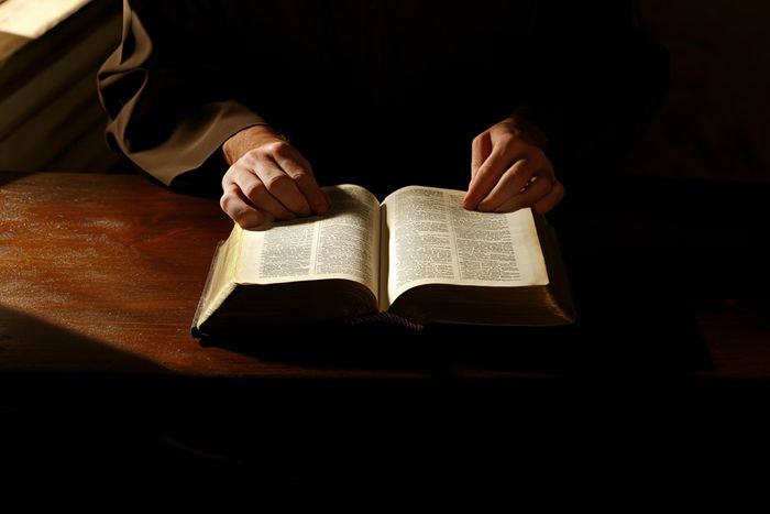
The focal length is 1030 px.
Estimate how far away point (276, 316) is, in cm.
86.9
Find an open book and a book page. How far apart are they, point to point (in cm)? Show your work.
Open book: pixel (391, 264), depth ≈ 88.4 cm
Book page: pixel (458, 243), depth ≈ 89.2 cm
Gap in the image plane ≈ 6.1 cm
Depth gap = 89.2 - 88.4 = 0.8 cm
Distance = √(gap in the image plane² + depth gap²) = √(6.1² + 0.8²) = 6.2 cm
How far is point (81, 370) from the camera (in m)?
0.863
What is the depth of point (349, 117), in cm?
125.5
